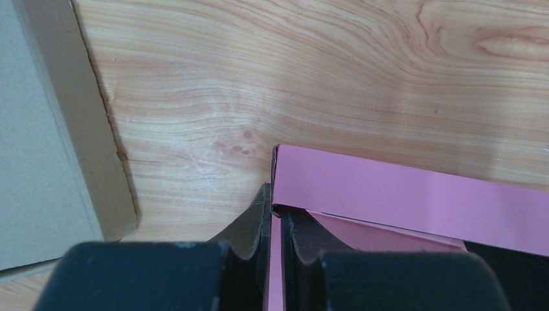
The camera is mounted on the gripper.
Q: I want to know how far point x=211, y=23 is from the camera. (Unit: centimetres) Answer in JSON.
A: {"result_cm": 16.7}
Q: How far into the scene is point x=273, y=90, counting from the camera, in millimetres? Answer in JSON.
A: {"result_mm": 174}
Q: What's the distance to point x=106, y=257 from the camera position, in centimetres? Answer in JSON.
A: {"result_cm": 3.2}
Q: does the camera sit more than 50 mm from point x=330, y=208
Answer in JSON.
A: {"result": true}
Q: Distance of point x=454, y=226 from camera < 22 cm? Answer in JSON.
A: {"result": true}
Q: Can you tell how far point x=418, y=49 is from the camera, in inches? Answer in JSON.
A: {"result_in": 6.9}
